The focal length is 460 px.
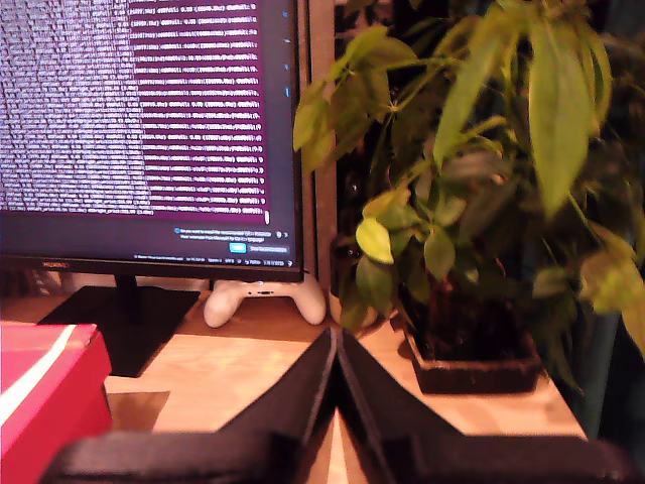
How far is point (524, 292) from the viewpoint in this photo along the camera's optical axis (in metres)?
0.45

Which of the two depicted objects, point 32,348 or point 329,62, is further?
point 329,62

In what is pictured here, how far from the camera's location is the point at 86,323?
600 millimetres

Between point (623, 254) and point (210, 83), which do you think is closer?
point (623, 254)

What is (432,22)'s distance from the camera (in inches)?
20.06

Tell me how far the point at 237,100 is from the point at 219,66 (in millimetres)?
33

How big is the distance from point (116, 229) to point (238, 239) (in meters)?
0.13

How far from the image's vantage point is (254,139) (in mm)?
428

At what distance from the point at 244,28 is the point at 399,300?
0.30m

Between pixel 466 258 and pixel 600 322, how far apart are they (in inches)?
10.34

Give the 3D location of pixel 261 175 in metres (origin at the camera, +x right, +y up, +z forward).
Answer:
(-0.064, 0.063, 0.439)

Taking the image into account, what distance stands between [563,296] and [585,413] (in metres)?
0.32

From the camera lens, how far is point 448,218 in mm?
394

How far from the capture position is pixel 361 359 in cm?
10.8

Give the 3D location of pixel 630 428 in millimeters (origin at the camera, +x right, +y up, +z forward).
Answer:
(410, -254, 624)

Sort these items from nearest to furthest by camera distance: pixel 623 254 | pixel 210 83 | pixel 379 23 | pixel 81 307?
pixel 623 254, pixel 210 83, pixel 379 23, pixel 81 307

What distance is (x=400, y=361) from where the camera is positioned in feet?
1.72

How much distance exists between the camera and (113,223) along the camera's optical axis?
48.5 centimetres

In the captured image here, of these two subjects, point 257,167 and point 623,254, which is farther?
point 257,167

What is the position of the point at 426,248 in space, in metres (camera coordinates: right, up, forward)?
(0.085, -0.006, 0.394)

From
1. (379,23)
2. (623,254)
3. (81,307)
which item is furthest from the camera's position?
(81,307)

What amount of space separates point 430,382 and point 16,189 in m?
0.48

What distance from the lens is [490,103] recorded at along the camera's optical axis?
512 mm
